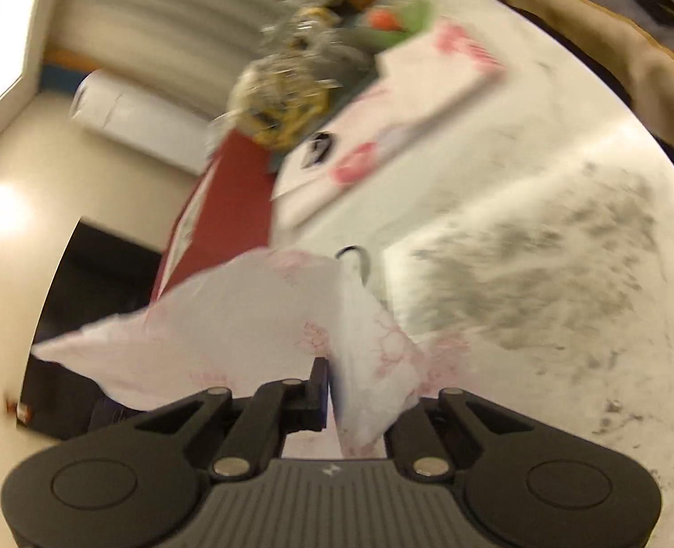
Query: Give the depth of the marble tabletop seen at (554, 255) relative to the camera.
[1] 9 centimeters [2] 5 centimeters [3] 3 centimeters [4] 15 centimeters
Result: [4] 15 centimeters
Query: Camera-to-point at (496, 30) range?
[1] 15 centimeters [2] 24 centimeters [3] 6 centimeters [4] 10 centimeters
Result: [2] 24 centimeters
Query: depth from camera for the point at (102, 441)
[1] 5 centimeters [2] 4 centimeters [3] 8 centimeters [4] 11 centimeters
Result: [1] 5 centimeters
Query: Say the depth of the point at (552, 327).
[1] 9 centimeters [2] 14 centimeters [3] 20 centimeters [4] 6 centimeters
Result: [2] 14 centimeters
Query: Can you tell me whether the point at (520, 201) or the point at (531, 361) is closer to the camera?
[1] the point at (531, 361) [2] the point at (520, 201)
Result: [1] the point at (531, 361)
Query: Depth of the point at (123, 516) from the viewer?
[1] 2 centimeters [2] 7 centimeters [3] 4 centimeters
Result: [3] 4 centimeters
